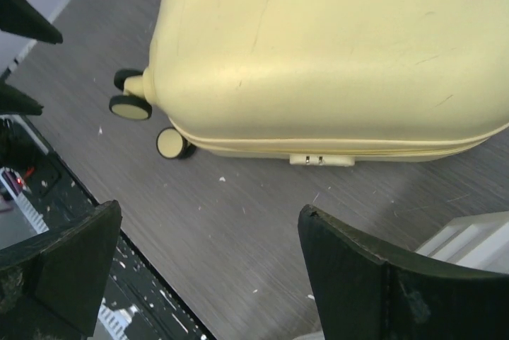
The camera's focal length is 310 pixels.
Viewing the camera frame through a mirror by mistake, on which side of the gripper would the caster wheel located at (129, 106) seem to be, right or left?
A. left
B. right
-> B.
If your gaze crosses the photo side to side and lands on the luggage earlier than the caster wheel, which edge is it heading toward, left or right?
A. left
B. right
-> A.
Were the luggage dragged directly away from the gripper, would it drift right or left in this view?
A. left
B. right
-> B.
